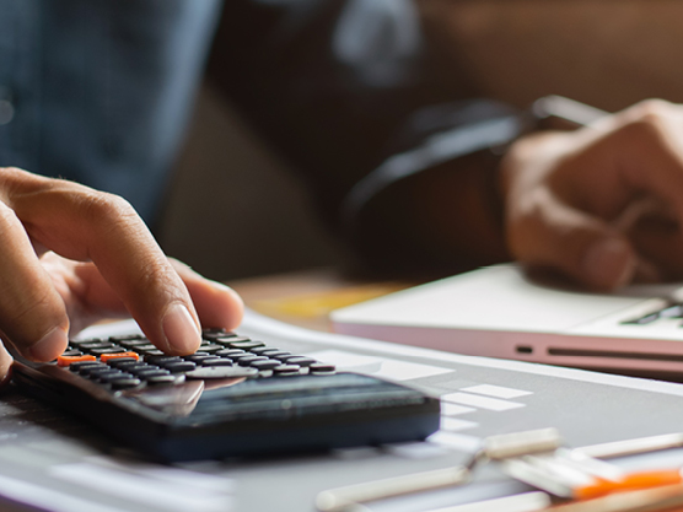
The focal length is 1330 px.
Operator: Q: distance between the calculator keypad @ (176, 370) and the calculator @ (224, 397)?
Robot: Roughly 1.9 in.
